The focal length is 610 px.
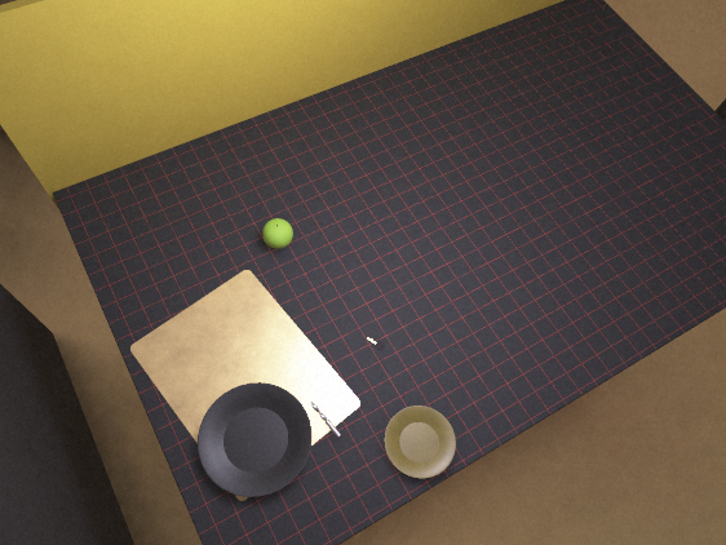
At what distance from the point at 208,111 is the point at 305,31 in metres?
0.324

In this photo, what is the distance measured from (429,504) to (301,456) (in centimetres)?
83.3

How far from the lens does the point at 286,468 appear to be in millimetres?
1274

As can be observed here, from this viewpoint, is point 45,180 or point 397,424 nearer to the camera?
point 397,424

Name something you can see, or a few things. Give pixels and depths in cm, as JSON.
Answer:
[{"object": "plate", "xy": [420, 442], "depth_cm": 132.8}]

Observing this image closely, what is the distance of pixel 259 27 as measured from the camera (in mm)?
1460

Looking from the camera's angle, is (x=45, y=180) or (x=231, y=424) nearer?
(x=231, y=424)

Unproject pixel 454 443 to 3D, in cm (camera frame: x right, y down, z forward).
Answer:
(19.9, 37.4, 132.0)

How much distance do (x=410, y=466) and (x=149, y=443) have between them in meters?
1.055

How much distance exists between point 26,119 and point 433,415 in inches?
43.53

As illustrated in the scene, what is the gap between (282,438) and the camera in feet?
4.295

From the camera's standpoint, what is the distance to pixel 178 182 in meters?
1.590

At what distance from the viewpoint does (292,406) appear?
4.363 feet

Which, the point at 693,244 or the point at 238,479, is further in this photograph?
the point at 693,244

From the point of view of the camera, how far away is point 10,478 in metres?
1.173

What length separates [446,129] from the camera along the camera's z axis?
1.738 m

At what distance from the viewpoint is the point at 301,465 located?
1.269 meters

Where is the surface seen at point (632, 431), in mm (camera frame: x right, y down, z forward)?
(938, 557, 2108)
